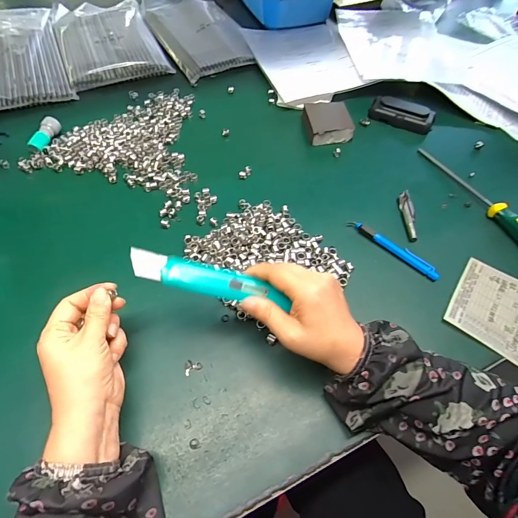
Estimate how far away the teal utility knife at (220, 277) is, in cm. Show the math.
Opposite edges: (131, 261), (289, 299)
True span across the line of sight ≈ 14.6 cm
Apparent span = √((289 - 131)² + (299 - 261)²) = 163 px
Focal length ≈ 330 px
Distance from the camera = focal length · true span / apparent span = 330 · 14.6 / 163 = 29.6 cm
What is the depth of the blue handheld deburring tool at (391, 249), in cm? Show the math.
Opposite edges: (353, 222), (439, 278)
True span across the line of sight ≈ 12.9 cm
Apparent span = √((439 - 353)² + (278 - 222)²) = 103 px
Distance from the camera = focal length · true span / apparent span = 330 · 12.9 / 103 = 41.3 cm
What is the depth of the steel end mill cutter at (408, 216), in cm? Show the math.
Opposite edges: (401, 192), (416, 240)
True span across the line of sight ≈ 6.9 cm
Apparent span = √((416 - 401)² + (240 - 192)²) = 50 px
Distance from the camera = focal length · true span / apparent span = 330 · 6.9 / 50 = 45.5 cm
